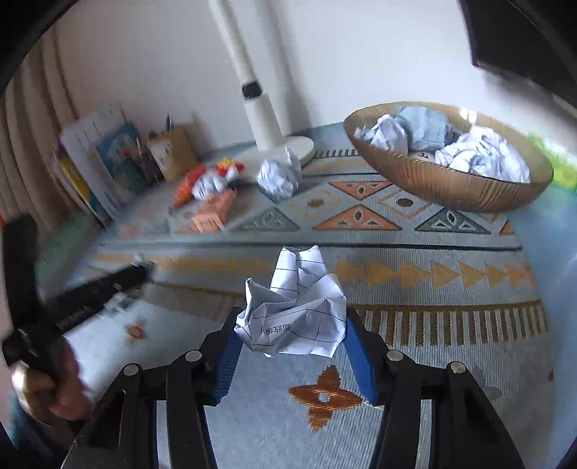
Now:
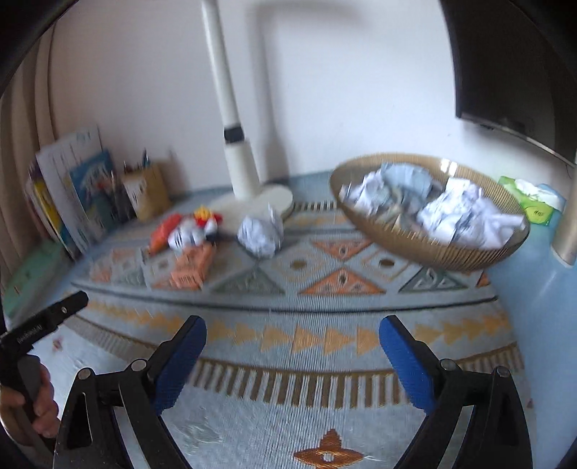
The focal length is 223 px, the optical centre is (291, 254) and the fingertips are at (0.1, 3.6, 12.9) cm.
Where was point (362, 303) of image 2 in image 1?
[377, 238]
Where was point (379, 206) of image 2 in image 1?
[395, 145]
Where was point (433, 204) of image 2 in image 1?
[451, 145]
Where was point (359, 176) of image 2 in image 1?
[374, 119]
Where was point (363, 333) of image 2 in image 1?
[376, 267]
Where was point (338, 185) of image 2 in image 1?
[353, 126]
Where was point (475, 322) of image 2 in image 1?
[496, 269]
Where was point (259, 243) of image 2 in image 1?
[277, 184]
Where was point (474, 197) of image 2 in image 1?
[495, 142]
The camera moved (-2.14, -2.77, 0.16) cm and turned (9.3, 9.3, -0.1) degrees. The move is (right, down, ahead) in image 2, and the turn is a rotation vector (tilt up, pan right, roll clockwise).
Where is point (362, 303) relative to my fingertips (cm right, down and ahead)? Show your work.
In image 1: (377, 238)
Lens distortion: too large to triangulate
Estimated depth: about 19.4 cm
Right of the camera: about 6.5 cm
Down from the camera: about 4.4 cm
Offset = (right, down, depth) - fingertips = (6.5, 4.4, 19.4) - (0.1, 3.6, 12.9) = (6.4, 0.8, 6.5) cm
Between the fingers? no
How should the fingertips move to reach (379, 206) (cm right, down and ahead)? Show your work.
In image 1: (395, 145)
Lens distortion: too large to triangulate
Estimated depth: about 20.5 cm
Right of the camera: about 8.8 cm
Down from the camera: about -4.8 cm
Offset = (right, down, depth) - fingertips = (8.8, -4.8, 20.5) - (0.1, 3.6, 12.9) = (8.7, -8.4, 7.6) cm
Between the fingers? no
